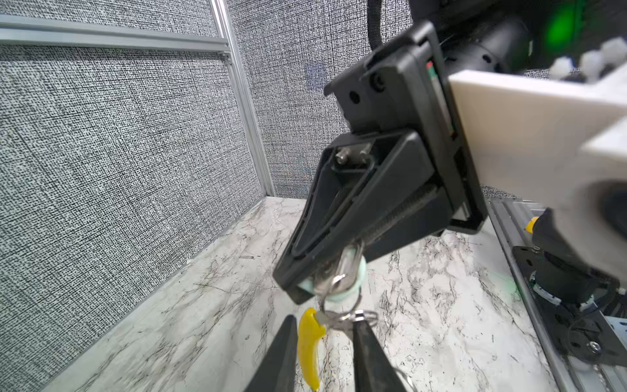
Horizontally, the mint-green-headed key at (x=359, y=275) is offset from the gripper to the right.
